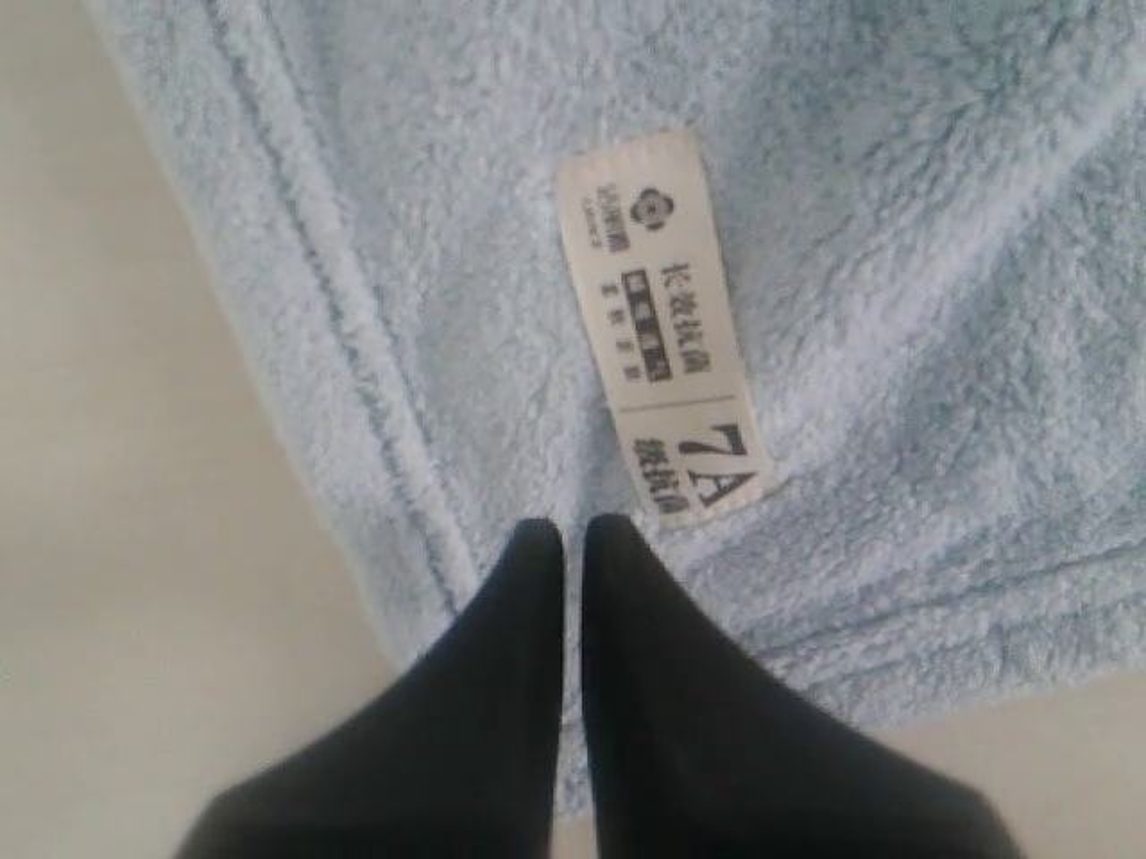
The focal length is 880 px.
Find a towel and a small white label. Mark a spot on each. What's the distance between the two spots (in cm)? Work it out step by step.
Towel: at (928, 161), depth ≈ 10.9 cm
Small white label: at (638, 231), depth ≈ 12.1 cm
Gap in the image plane ≈ 3.5 cm
Depth gap = 12.1 - 10.9 = 1.2 cm
Total distance = √(gap in the image plane² + depth gap²) = √(3.5² + 1.2²) = 3.7 cm
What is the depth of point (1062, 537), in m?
0.131
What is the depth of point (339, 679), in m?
0.164
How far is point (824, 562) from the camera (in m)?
0.137
